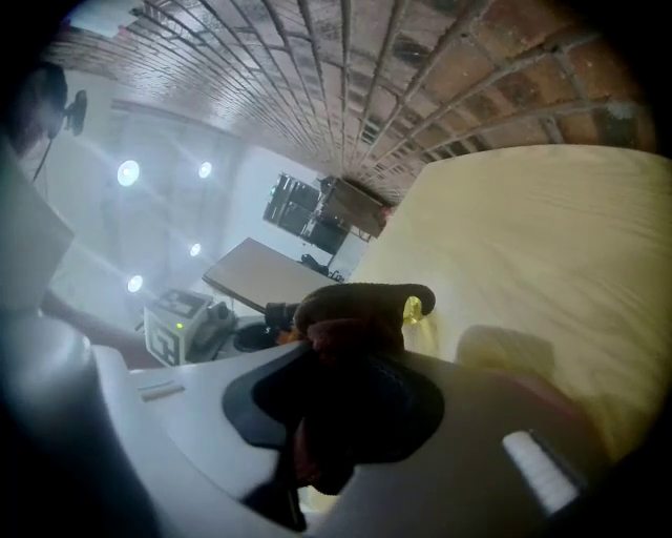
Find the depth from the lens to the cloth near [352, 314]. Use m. Relative to the camera, the cloth near [352, 314] sits at a depth of 0.10 m.
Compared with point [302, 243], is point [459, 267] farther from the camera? no
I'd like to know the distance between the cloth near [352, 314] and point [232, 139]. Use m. The direct distance between the cloth near [352, 314] and point [232, 139] works out to 6.50 m.
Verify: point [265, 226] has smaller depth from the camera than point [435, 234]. no
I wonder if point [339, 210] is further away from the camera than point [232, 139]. no
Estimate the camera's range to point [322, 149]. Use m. The distance between the camera and point [322, 149] comes out to 1.02 m.
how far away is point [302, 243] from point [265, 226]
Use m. Point [302, 243] lies at a distance from point [265, 226] of about 1.43 m.
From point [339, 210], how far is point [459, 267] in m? From point [339, 210] to point [459, 267] it is 1.80 m.
